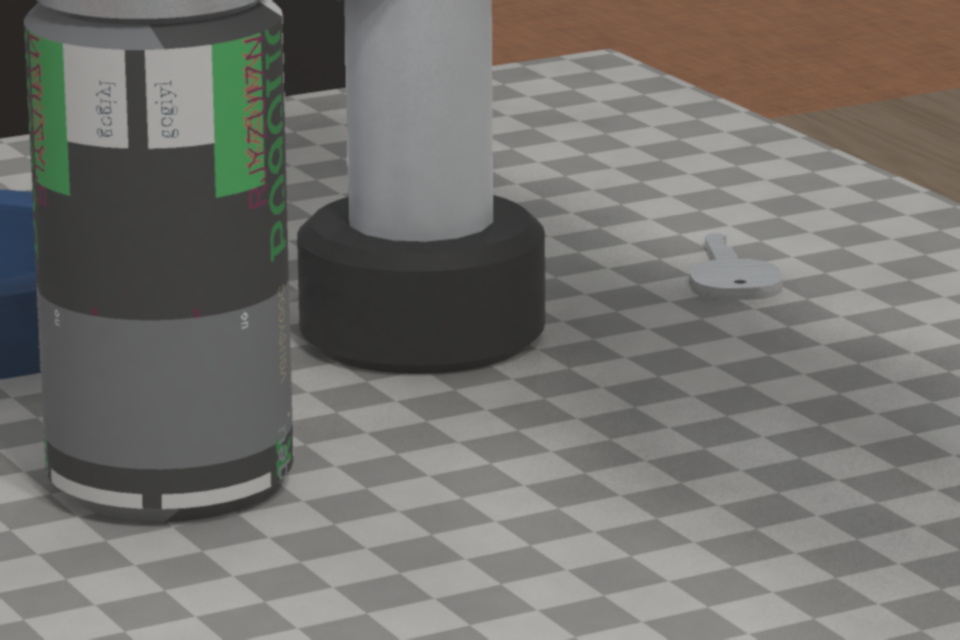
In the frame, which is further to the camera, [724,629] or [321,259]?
[321,259]

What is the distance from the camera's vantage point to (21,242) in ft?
3.677

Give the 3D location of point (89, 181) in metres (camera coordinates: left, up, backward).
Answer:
(0.094, 0.033, -0.914)

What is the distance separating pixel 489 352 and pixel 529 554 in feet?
0.435

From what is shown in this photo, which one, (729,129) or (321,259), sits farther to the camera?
(729,129)

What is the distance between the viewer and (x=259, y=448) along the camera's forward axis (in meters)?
0.945

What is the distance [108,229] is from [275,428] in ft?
0.231

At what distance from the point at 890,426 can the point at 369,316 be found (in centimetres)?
14.6

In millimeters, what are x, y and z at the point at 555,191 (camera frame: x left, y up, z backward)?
(-24, 41, -1209)

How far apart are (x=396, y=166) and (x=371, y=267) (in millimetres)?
29

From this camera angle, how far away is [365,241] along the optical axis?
1.046 meters

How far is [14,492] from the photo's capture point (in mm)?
965

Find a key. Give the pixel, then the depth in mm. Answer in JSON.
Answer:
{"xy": [733, 274], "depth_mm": 1116}

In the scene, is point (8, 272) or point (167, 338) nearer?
point (167, 338)

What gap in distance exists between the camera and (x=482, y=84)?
1042 mm

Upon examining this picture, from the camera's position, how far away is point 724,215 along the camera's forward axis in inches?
46.59

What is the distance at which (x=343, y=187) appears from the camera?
1.215 metres

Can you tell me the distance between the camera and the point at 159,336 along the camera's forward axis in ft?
3.028
